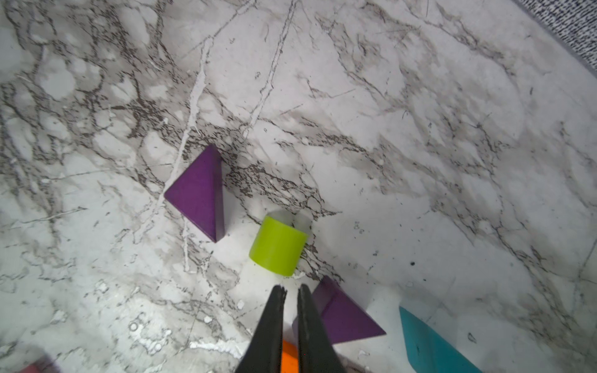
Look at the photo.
- what's the x/y/z offset of the lime-green cylinder from the fingertips in cm? camera axes: x forward, y right, z down
= [4.4, -1.0, -1.2]
- hey, could you tell me where the purple triangle is compared to the gripper's fingertips? i'd like x, y, z in cm, with the camera's axes being x forward, y right, z down.
= [3.5, 3.2, 2.7]
